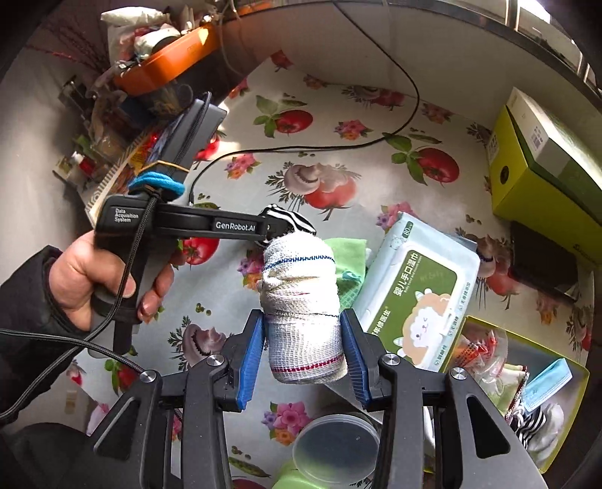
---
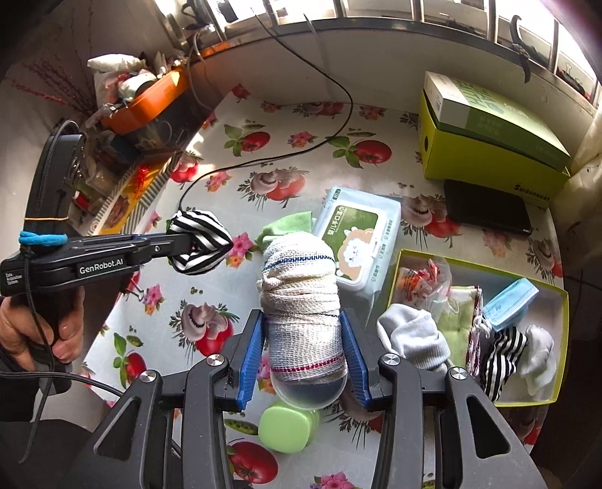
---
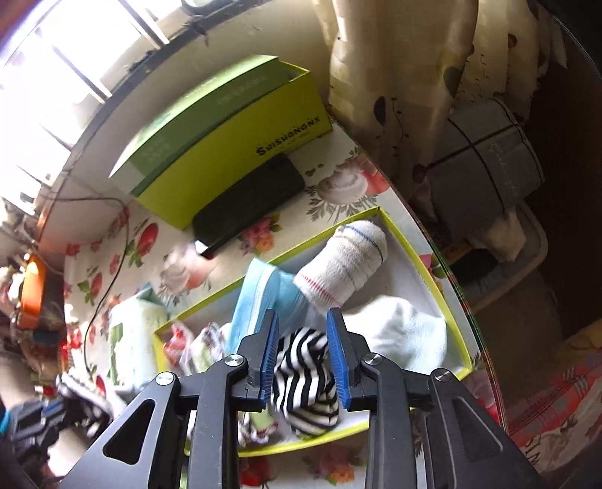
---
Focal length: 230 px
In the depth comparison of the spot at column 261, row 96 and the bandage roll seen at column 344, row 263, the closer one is the bandage roll seen at column 344, row 263.
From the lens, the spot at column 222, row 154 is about 25.5 cm away.
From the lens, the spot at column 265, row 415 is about 15.4 cm away.
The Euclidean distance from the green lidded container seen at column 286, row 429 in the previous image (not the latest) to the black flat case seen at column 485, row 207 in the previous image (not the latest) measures 38.2 cm.
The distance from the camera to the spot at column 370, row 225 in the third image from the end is 25.5 cm.
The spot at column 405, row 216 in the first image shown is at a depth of 19.1 cm.
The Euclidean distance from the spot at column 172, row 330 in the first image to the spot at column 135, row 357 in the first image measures 9.6 cm.
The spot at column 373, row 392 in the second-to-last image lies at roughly 6.4 cm from the camera.
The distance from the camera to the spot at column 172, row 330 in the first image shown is 26.0 cm.
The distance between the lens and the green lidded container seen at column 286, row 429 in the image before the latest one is 16.5 cm.
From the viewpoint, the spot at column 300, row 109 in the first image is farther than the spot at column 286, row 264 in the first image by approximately 25.3 cm.
